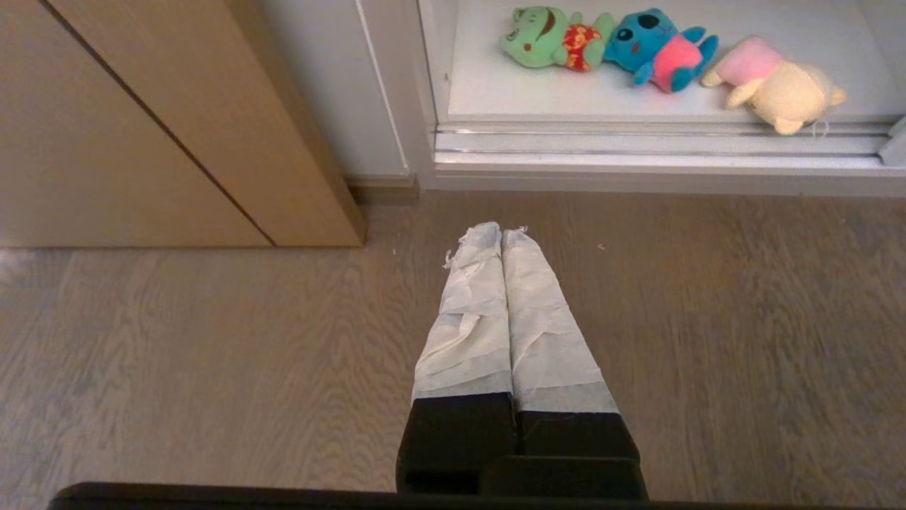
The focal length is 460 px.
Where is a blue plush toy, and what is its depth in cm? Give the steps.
Pixel: (655, 52)
Edges: (612, 32), (702, 70)
Apparent size = √((702 - 612)² + (70 - 32)²) = 98 px
Real size ≈ 16.6 cm
Distance = focal length · real size / apparent size = 460 · 16.6 / 98 = 77.9 cm
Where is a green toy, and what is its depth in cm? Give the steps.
Pixel: (552, 40)
Edges: (508, 34), (605, 44)
Apparent size = √((605 - 508)² + (44 - 34)²) = 98 px
Real size ≈ 17.2 cm
Distance = focal length · real size / apparent size = 460 · 17.2 / 98 = 80.7 cm
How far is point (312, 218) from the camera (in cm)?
71.9
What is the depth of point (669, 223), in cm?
79.8
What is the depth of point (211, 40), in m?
0.424
